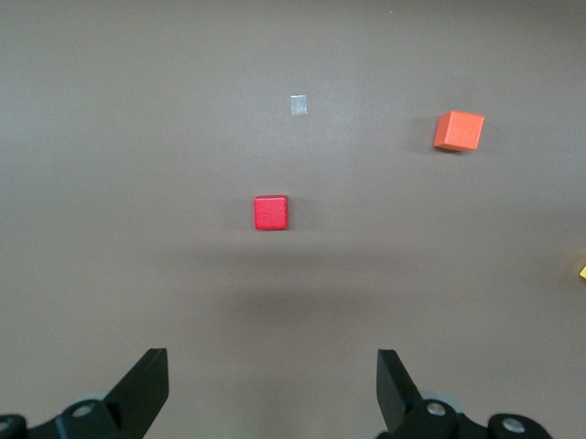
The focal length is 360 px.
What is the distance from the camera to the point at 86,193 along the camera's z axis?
589 mm

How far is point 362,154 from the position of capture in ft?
1.87

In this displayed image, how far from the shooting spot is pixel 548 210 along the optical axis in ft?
1.89

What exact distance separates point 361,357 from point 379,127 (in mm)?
392

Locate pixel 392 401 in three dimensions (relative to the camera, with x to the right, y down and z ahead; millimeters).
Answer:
(35, 64, 127)

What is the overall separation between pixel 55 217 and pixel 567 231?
0.86 meters

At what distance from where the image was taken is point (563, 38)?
53.8 centimetres

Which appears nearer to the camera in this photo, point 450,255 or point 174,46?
point 174,46

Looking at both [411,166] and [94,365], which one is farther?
[94,365]

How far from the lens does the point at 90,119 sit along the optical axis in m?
0.57

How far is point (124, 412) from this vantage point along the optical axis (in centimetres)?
11.5

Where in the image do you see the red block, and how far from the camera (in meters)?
(271, 213), 0.537 meters

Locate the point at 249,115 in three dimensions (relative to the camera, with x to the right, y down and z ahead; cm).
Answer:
(-7.4, -17.2, 56.6)

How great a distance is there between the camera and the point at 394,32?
0.54 meters

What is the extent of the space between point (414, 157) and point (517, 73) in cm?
20.2

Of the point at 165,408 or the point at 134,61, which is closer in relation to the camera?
the point at 134,61

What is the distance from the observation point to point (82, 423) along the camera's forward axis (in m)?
0.10

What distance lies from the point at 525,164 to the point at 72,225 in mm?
755
